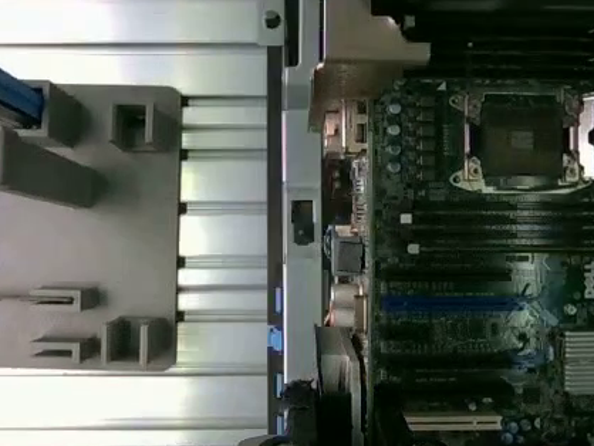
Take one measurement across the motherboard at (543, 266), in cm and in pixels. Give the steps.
Real span ≈ 26.1 cm
Edges: (534, 81), (552, 445)
Apparent span = √((552 - 534)² + (445 - 81)²) = 364 px
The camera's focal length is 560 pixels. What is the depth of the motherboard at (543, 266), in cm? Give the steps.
Depth = focal length × real span / apparent span = 560 × 26.1 / 364 = 40.2 cm
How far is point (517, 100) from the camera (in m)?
0.398
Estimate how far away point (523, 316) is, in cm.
39.7
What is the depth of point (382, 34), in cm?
11.9
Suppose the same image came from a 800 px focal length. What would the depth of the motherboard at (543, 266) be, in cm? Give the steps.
Depth = focal length × real span / apparent span = 800 × 26.1 / 364 = 57.4 cm
